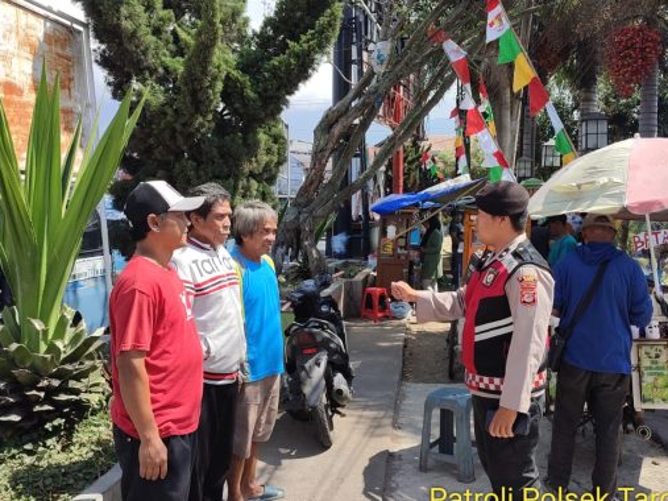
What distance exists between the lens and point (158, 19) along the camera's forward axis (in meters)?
8.38

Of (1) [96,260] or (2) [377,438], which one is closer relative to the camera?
(2) [377,438]

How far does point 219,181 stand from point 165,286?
6.50m

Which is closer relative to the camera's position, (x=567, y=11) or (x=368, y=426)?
(x=368, y=426)

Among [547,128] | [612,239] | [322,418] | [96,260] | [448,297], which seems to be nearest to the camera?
[448,297]

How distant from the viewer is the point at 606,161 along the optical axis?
4175 millimetres

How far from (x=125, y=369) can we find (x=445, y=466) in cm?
278

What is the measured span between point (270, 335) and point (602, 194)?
2197 mm

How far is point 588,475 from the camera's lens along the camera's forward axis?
4.18 m

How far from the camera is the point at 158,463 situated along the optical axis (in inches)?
90.3

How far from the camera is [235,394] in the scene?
10.8 ft

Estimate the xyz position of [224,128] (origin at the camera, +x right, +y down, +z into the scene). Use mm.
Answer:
(-1491, -1667, 8976)

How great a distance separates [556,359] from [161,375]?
2329 millimetres

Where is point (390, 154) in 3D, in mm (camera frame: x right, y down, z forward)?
(917, -1540, 10471)

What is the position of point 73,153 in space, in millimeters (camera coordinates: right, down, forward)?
(-1686, -627, 4289)

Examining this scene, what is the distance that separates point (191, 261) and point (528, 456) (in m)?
1.73

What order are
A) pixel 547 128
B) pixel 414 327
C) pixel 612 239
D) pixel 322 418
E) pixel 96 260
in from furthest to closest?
pixel 547 128 → pixel 414 327 → pixel 96 260 → pixel 322 418 → pixel 612 239

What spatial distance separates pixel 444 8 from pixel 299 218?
3826 mm

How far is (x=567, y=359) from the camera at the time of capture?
368cm

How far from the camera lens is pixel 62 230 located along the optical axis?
12.8 feet

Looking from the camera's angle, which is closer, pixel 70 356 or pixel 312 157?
pixel 70 356

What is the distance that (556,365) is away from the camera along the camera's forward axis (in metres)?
3.72

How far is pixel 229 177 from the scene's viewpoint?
8.75 m
